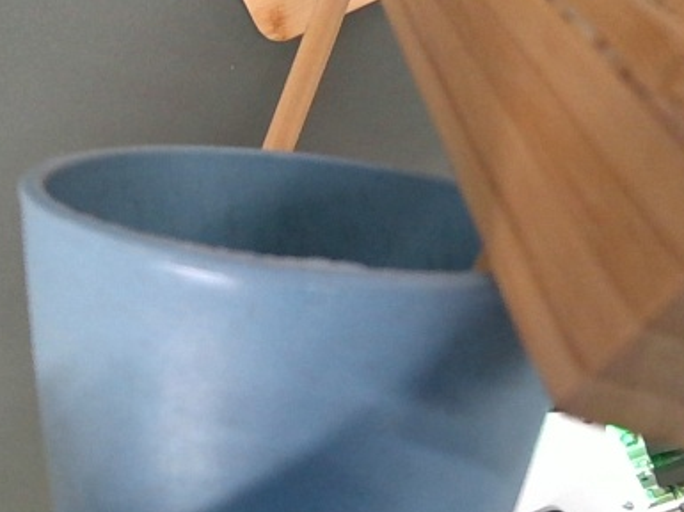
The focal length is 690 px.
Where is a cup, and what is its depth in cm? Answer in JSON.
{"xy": [295, 404], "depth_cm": 7.5}
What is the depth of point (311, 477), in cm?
7.9
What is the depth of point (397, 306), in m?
0.07
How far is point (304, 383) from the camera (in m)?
0.07
